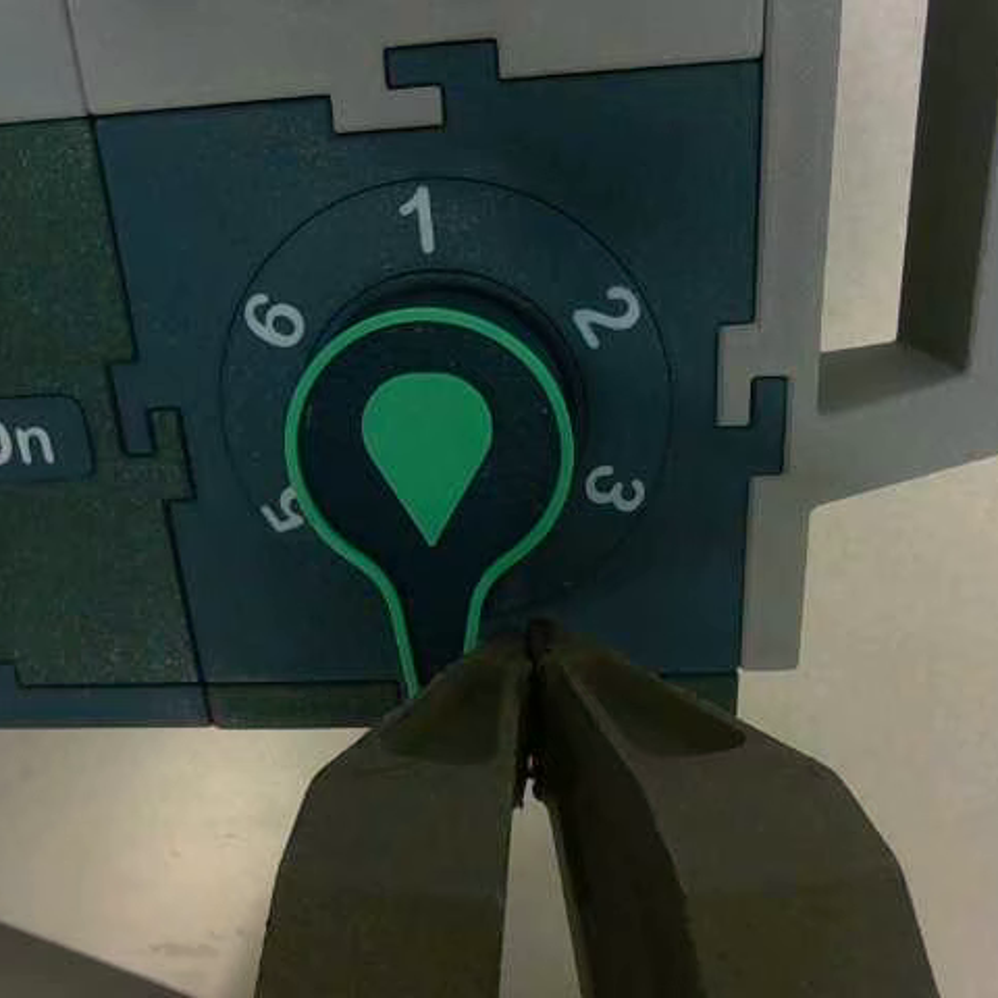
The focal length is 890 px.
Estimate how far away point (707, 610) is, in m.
0.154
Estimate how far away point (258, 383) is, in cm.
14.5
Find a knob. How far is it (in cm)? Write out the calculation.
Position in the image: (431, 464)
Opposite edges: (359, 323), (505, 575)
Apparent size = sqrt((505 - 359)**2 + (575 - 323)**2) = 291 px
Real size ~ 4.2 cm
Distance from the camera = focal length * real size / apparent size = 890 * 4.2 / 291 = 12.8 cm
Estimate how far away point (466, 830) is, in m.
0.074
